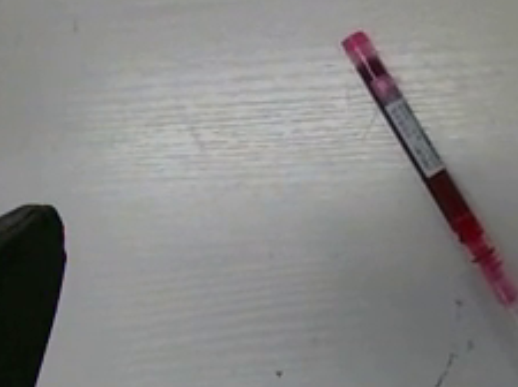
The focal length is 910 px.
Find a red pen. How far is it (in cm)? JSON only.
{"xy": [362, 54], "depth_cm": 32.8}
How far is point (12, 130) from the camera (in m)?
0.346
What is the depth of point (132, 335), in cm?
33.8
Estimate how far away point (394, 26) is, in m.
0.331
